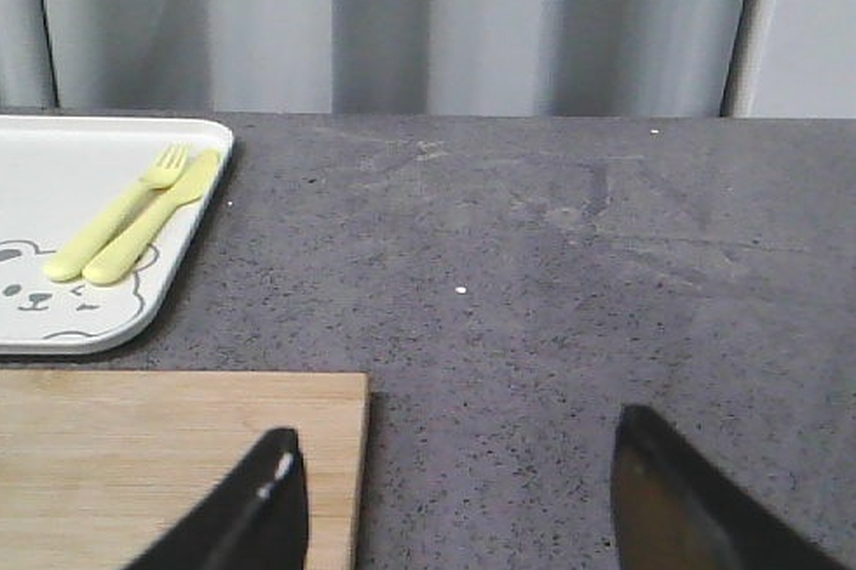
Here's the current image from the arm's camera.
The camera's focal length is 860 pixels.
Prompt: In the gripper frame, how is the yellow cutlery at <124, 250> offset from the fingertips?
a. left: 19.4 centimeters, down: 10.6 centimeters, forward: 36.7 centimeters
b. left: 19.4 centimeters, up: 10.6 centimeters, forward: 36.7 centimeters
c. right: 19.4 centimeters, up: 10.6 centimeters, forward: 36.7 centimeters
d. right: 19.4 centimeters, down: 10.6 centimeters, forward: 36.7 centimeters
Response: a

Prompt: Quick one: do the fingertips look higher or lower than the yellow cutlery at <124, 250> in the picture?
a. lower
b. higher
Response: a

